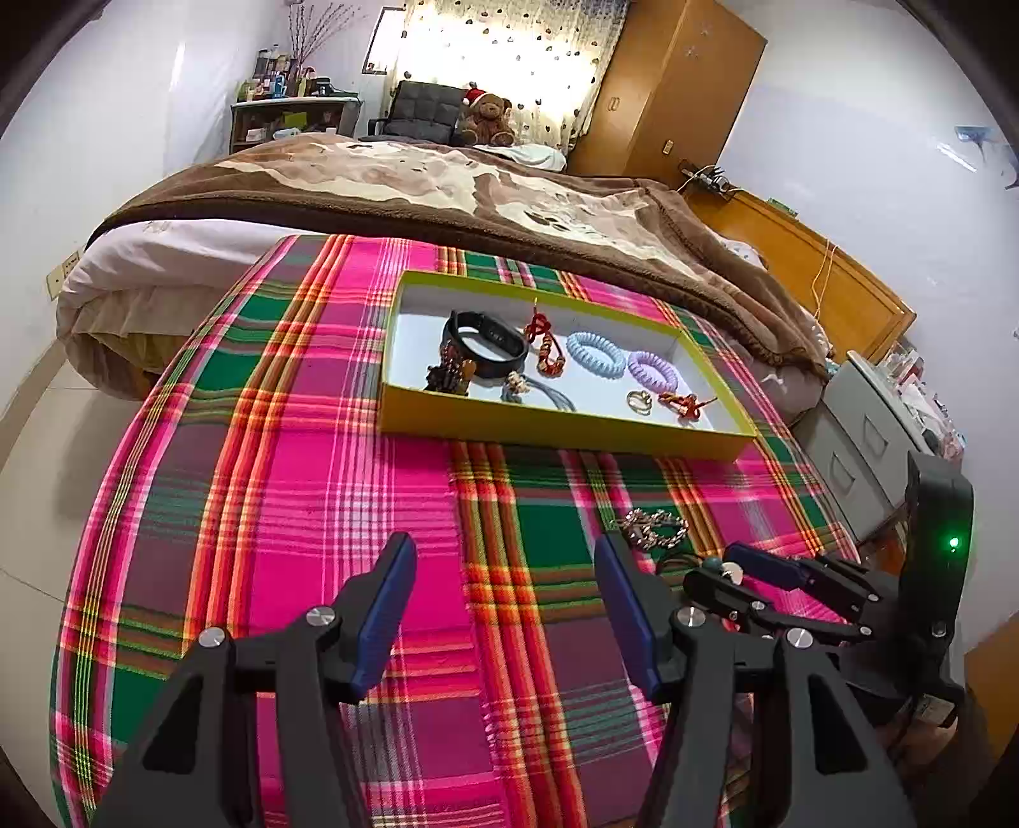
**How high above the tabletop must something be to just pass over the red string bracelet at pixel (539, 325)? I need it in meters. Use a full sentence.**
Measured up from the tabletop, the highest point of the red string bracelet at pixel (539, 325) is at 0.023 m.

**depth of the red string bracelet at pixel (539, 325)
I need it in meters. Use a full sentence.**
The red string bracelet at pixel (539, 325) lies at roughly 0.297 m from the camera.

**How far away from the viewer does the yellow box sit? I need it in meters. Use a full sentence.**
The z-distance from the camera to the yellow box is 0.196 m.

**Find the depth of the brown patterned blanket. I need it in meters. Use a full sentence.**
The z-distance from the camera to the brown patterned blanket is 1.149 m.

